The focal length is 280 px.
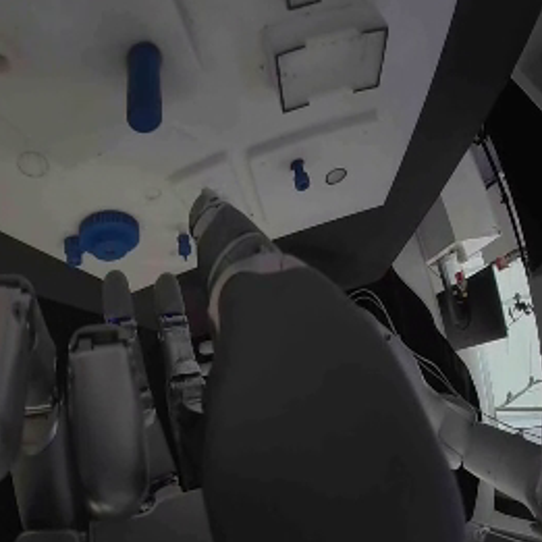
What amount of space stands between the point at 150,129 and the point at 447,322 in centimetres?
186.0

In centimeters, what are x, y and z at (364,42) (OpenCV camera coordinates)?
(5.6, -10.6, 14.2)

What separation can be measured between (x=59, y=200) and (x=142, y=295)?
9.74 inches

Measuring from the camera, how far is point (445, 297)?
1544 mm

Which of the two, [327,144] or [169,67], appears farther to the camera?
[327,144]

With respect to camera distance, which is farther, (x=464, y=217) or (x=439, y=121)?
(x=464, y=217)

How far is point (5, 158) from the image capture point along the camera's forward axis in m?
0.13

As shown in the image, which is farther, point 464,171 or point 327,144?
point 464,171

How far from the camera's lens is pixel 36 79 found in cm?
9.9

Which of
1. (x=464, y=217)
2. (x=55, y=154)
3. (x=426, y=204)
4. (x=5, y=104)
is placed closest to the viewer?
(x=5, y=104)

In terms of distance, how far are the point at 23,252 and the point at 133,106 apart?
0.23 m

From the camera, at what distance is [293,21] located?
0.13m

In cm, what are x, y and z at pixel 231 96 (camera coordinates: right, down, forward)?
(-2.4, -9.4, 17.5)

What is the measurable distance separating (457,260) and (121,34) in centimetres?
176.4

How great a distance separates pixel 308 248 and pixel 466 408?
16.06 inches

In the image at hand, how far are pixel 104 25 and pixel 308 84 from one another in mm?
113

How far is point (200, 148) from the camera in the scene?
204 millimetres

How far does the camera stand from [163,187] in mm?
226

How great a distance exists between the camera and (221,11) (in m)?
0.13

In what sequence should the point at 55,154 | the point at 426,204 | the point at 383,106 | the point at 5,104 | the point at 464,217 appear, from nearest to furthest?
the point at 5,104, the point at 55,154, the point at 383,106, the point at 426,204, the point at 464,217

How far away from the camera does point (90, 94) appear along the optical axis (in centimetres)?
12.2

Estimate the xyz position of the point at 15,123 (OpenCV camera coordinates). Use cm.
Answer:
(-14.1, -7.5, 11.1)

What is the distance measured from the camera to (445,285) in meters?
1.54
